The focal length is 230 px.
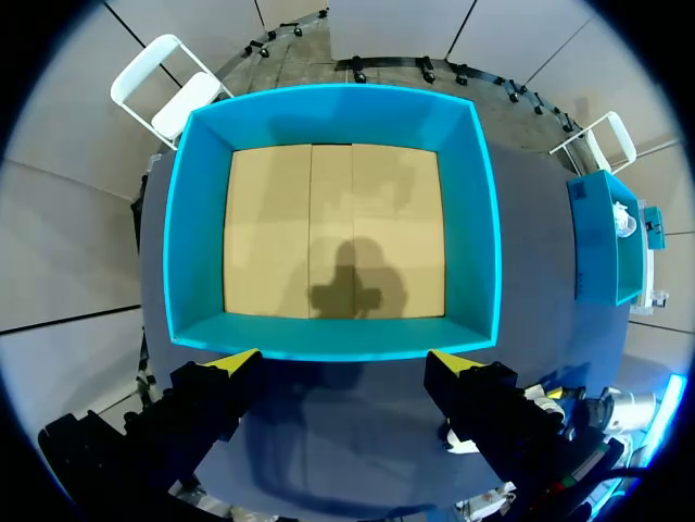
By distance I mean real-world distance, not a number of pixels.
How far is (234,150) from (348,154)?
0.203 metres

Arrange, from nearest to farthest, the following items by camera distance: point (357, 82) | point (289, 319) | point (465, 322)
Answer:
point (465, 322) → point (289, 319) → point (357, 82)

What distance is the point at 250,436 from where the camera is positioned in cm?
34.3

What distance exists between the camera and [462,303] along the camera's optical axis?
285 millimetres

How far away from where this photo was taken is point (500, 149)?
34.7 centimetres

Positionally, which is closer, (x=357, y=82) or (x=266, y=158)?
(x=266, y=158)

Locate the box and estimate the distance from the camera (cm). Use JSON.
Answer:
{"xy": [327, 340], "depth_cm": 24.4}

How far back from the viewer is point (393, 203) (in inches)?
13.36

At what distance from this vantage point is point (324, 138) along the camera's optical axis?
0.321m

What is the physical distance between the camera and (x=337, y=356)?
8.06 inches

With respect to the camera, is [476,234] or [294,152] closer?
[476,234]

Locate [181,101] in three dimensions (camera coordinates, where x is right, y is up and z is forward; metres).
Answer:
(-0.839, 0.848, 0.718)

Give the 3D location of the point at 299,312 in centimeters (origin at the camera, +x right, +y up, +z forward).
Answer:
(-6.9, -7.0, 33.9)

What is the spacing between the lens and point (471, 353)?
1.135 feet

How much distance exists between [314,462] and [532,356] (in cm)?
51.6

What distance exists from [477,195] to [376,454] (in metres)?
0.483

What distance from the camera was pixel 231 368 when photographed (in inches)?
3.16

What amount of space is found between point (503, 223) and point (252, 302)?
459 millimetres
